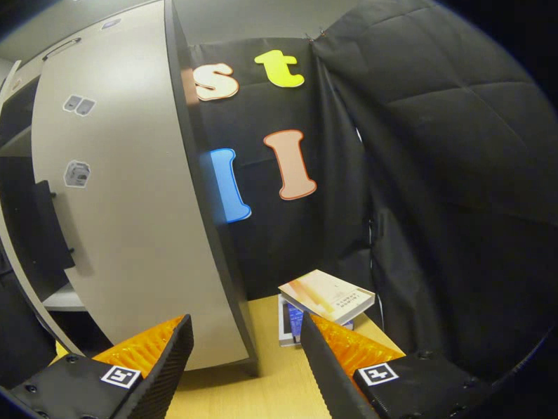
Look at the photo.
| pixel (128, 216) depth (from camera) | 0.242m |
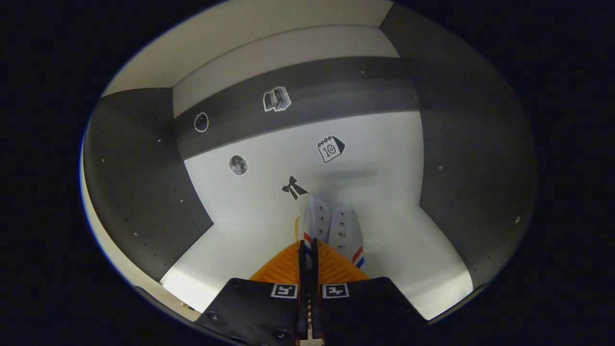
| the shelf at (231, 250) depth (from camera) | 0.233m |
